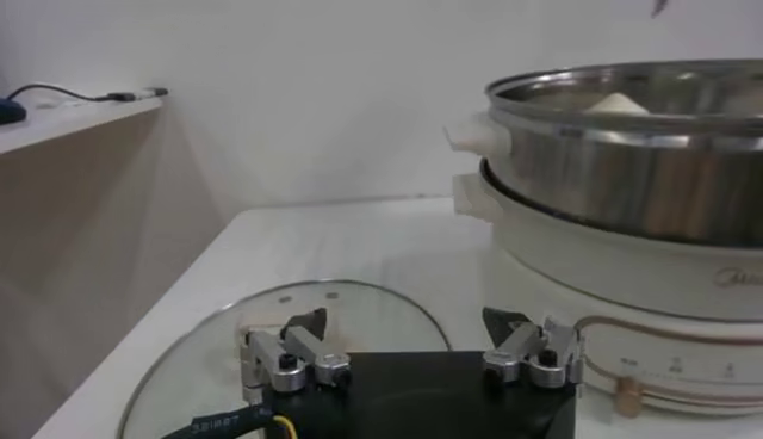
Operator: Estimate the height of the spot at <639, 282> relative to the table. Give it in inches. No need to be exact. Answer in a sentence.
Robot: Measured up from the table, the spot at <639, 282> is at 4 inches.
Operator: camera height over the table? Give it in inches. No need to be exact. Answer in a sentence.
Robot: The lens's height over the table is 11 inches.
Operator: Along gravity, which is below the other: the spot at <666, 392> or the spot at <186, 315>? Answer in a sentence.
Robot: Of the spot at <666, 392> and the spot at <186, 315>, the spot at <186, 315> is lower.
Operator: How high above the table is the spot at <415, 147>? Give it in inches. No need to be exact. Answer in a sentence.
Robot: Relative to the table, the height of the spot at <415, 147> is 4 inches.
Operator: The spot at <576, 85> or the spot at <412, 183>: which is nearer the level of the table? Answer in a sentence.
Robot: The one that's lower is the spot at <412, 183>.
